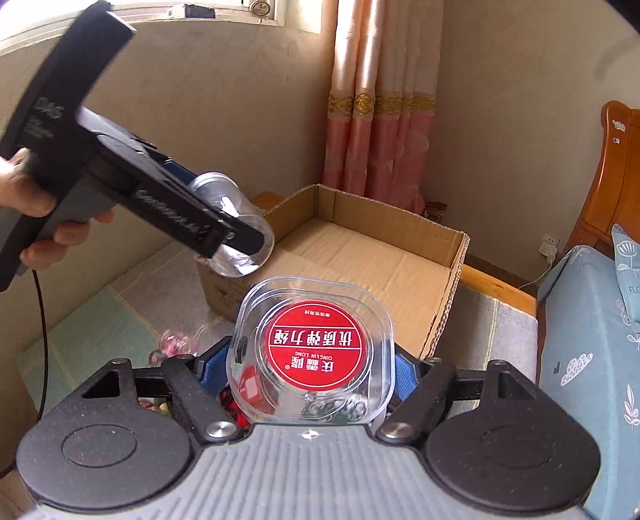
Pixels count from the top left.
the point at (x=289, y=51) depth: 494 millimetres
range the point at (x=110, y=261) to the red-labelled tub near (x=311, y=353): 400 millimetres
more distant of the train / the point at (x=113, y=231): not in the image
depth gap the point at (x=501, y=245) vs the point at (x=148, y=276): 805 millimetres
